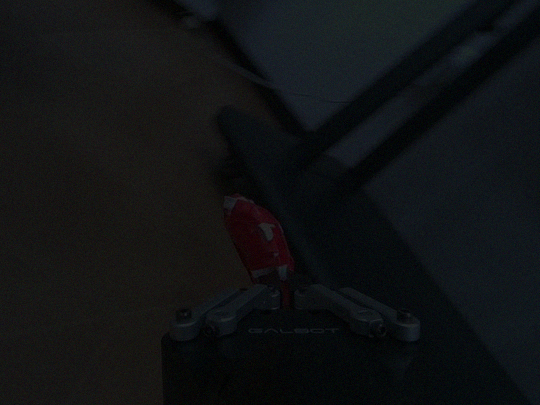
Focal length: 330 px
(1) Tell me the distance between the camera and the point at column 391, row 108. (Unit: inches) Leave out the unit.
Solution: 30.9
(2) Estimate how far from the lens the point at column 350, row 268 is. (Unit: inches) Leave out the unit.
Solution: 16.3
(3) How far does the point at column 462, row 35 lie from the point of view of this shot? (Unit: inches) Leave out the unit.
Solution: 18.1
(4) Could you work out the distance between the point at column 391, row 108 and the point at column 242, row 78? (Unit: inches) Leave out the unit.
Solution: 19.1
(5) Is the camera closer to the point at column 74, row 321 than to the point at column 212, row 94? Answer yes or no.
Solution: yes
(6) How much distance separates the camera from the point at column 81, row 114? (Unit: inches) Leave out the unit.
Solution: 15.5
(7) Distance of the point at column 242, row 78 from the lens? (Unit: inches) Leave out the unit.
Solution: 41.2
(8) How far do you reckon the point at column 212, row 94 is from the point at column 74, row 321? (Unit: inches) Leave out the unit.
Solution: 24.6
